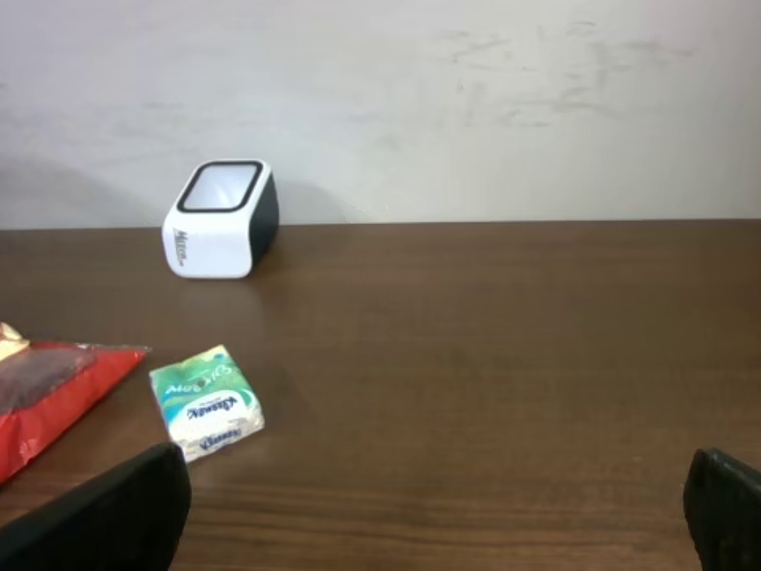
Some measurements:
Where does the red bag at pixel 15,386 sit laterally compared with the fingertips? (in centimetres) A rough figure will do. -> 28 cm to the left or so.
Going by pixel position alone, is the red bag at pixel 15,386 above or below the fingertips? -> In the picture, the red bag at pixel 15,386 is above the fingertips.
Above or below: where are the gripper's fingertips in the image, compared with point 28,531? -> In the image, the gripper's fingertips are above point 28,531.
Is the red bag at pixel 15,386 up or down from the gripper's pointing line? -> The gripper should go down.
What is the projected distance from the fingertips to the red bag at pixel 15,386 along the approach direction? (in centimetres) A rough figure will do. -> Approximately 20 cm.
